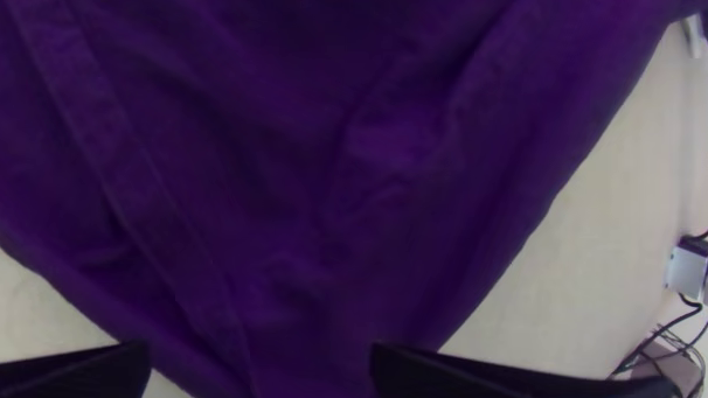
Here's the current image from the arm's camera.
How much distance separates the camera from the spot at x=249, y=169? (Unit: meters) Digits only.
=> 0.153
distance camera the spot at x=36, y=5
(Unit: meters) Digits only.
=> 0.104
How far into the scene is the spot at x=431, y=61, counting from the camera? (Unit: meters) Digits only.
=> 0.180
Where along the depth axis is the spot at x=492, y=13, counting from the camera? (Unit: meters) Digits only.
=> 0.191
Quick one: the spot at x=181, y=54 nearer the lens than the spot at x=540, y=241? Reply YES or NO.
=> YES
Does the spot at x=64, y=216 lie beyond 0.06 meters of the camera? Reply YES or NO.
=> YES
